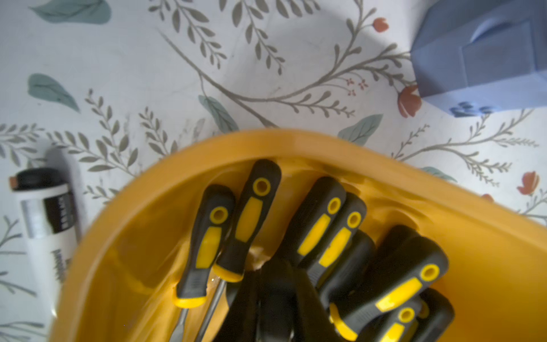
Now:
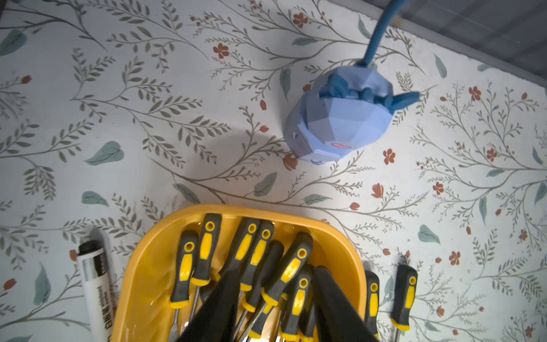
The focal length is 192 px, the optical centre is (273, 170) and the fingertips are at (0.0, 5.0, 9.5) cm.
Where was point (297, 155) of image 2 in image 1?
[431, 90]
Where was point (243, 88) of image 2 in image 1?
out of view
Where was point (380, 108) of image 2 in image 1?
out of view
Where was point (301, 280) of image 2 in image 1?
[404, 311]
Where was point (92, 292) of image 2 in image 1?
[41, 258]
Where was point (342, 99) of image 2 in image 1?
out of view
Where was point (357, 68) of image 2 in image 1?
out of view
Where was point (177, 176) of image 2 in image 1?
[209, 82]
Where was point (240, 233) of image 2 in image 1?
[312, 209]
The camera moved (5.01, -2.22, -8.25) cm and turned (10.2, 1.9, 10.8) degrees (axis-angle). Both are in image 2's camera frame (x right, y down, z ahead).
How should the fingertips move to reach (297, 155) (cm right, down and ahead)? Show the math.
In image 1: (431, 90)
Lens distortion: small
Without the rotation = (431, 90) rotated by (-10.2, -1.9, -10.8) degrees = (398, 104)
Shift in x = 398 − 297 = 101 px
Pixels from centre = 398 − 273 = 125 px
Depth = (focal length × move right − pixels from centre × move ahead) / shift = (192 × 5.01 − 125 × (-8.25)) / 101 = (961.92 − (-1031.25)) / 101 = 1993.17 / 101 = 19.7 cm
Right of the camera = (x − centre x) × depth / focal length = (297 − 273) × 19.7 / 192 = 2.5 cm
Down from the camera = (y − centre y) × depth / focal length = (155 − 170) × 19.7 / 192 = -1.5 cm
From the fingertips = (right, down, depth) − fingertips = (2.5, -1.5, 19.7) − (0.0, 5.0, 9.5) = (2.5, -6.5, 10.2) cm
Between the fingers? no
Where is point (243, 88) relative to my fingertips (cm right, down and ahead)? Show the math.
In image 1: out of view, so can't triangulate
Estimated depth ≈ 19.7 cm
Right of the camera ≈ -3.0 cm
Down from the camera ≈ -7.9 cm
From the fingertips = (right, down, depth) − fingertips = (-3.0, -7.9, 19.7) − (0.0, 5.0, 9.5) = (-3.0, -12.9, 10.2) cm
Between the fingers? no
